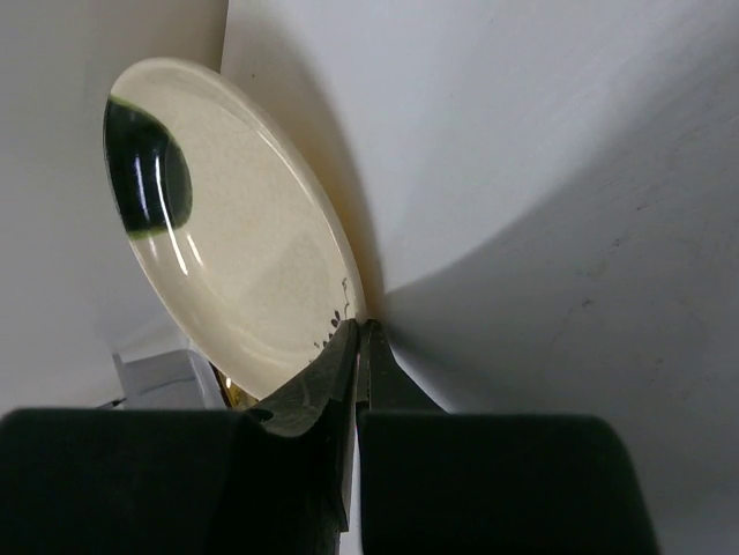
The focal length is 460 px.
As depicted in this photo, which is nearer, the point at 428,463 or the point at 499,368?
the point at 428,463

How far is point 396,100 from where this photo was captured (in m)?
0.104

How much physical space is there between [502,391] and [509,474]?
0.080m

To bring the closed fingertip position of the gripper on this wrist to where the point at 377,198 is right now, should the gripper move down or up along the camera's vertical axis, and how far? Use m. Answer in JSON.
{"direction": "up", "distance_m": 0.040}

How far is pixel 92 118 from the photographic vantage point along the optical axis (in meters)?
0.196

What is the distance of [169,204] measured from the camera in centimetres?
21.8

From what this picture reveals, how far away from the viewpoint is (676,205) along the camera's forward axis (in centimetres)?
6.3

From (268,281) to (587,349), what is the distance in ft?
0.451

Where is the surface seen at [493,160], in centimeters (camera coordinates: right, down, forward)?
(2.2, -2.2, 8.7)

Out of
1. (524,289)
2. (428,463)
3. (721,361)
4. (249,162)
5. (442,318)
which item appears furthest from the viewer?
(249,162)

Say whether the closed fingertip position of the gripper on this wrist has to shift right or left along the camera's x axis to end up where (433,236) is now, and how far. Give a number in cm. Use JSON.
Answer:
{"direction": "right", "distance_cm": 1.9}

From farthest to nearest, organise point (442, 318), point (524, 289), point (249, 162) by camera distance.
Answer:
1. point (249, 162)
2. point (442, 318)
3. point (524, 289)

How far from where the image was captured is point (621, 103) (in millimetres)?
65

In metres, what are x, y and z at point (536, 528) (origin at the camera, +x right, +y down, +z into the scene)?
(0.010, 0.016, 0.029)

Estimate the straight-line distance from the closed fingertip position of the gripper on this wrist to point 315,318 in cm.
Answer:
3.2

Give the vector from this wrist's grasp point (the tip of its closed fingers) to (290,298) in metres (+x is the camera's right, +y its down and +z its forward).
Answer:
(-0.030, -0.009, 0.034)

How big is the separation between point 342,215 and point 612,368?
90mm

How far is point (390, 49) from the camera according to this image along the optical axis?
0.100 meters

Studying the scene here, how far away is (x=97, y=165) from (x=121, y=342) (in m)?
0.364

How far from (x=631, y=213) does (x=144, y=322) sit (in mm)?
521

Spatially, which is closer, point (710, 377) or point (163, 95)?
point (710, 377)

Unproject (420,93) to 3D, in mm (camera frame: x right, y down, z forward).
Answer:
(9, -39, 97)

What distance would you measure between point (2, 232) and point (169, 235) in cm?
9.2

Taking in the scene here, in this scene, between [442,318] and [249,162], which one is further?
[249,162]

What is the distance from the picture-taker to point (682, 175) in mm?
61

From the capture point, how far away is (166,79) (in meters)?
0.157

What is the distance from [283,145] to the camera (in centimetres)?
13.0
